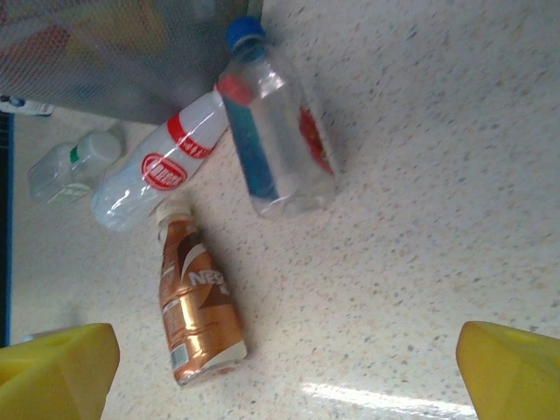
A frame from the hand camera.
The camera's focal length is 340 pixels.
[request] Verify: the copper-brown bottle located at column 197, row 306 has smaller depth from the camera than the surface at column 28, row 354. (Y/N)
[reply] N.
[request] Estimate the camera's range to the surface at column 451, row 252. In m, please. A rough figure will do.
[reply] 0.20
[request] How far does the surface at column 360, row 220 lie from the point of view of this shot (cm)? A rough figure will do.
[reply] 24
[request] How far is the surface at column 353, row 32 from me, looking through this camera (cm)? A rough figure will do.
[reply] 25
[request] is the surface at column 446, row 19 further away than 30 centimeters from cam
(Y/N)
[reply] N.
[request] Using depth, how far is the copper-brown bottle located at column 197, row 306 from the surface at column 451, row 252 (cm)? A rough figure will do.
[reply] 18
